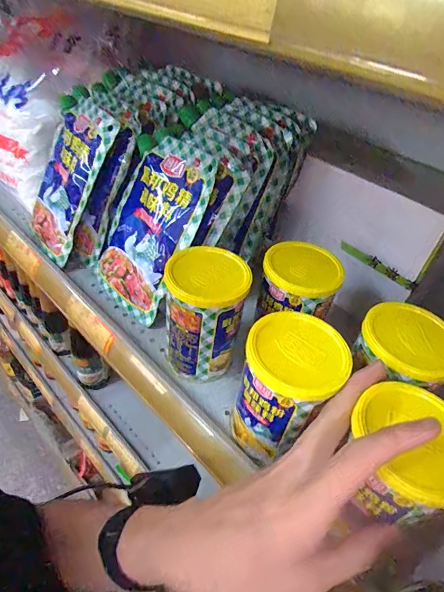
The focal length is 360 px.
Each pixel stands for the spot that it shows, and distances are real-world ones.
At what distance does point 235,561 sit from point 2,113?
57.6 centimetres

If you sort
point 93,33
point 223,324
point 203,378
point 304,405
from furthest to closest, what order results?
point 93,33
point 203,378
point 223,324
point 304,405

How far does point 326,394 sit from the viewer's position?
244 mm

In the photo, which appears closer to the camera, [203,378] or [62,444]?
[203,378]

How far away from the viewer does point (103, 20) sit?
1.328 ft

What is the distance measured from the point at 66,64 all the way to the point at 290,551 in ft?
1.984

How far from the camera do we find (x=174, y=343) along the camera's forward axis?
34.7 cm

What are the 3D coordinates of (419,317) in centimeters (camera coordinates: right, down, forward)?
(16.0, 1.8, 29.5)

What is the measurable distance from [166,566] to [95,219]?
1.200ft

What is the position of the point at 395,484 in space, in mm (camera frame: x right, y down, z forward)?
(98, 106, 205)

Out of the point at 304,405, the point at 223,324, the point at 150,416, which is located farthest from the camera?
the point at 150,416

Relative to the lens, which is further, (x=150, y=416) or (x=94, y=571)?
(x=150, y=416)

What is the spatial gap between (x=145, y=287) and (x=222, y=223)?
0.364ft

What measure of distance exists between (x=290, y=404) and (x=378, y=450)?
0.066m

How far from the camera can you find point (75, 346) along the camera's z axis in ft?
2.486

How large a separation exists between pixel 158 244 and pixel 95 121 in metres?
0.157

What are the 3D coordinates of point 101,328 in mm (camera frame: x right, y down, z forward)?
(-134, 36, 404)

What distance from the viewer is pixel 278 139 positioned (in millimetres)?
371

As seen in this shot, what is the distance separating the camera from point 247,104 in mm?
403

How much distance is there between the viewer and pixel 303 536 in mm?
201

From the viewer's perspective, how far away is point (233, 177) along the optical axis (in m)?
0.371

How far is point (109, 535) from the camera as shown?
29.3cm

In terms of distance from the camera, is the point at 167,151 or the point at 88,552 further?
the point at 167,151
